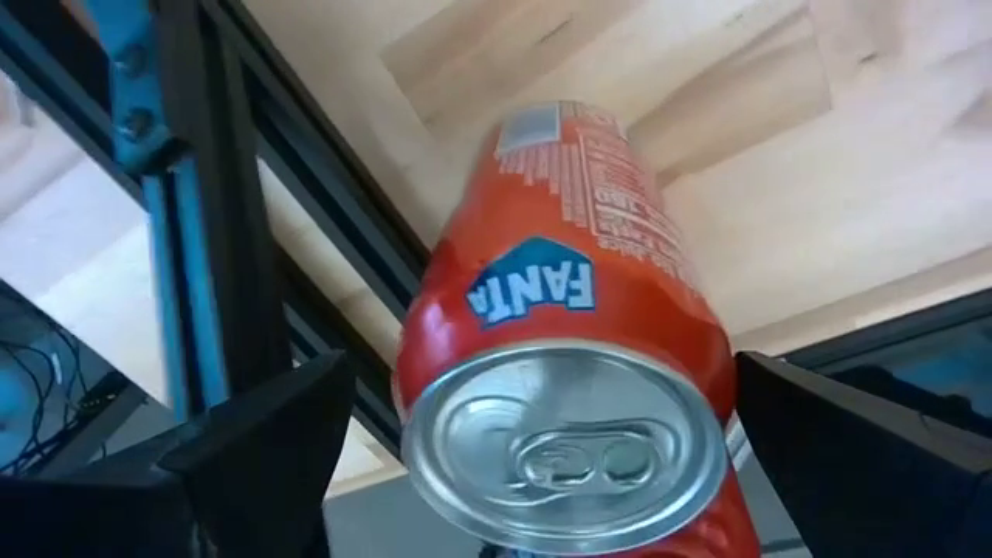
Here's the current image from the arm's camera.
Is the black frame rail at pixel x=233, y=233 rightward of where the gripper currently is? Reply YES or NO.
NO
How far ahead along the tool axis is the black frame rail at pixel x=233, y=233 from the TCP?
1.0 inches
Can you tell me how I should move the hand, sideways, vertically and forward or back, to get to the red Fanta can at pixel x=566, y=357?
right 0.0 inches, up 0.7 inches, back 1.1 inches
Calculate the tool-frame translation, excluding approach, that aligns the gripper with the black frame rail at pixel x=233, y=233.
left 3.0 inches, up 1.0 inches
